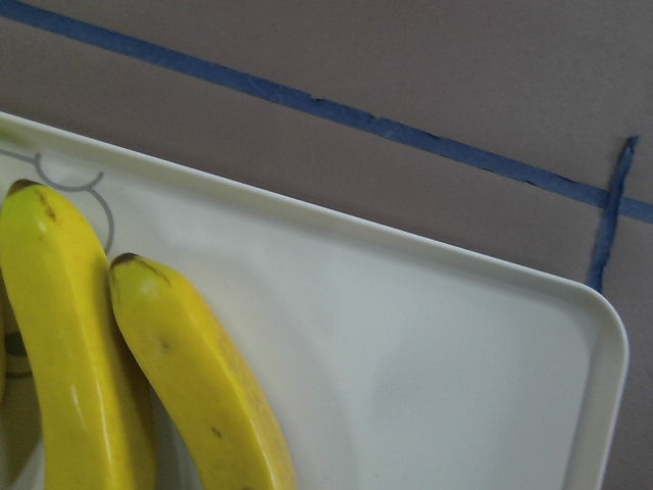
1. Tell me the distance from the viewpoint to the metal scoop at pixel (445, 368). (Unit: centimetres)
no metal scoop in view
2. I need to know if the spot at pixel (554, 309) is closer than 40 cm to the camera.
yes
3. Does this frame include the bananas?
yes
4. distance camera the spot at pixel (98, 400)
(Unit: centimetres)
17.2 cm
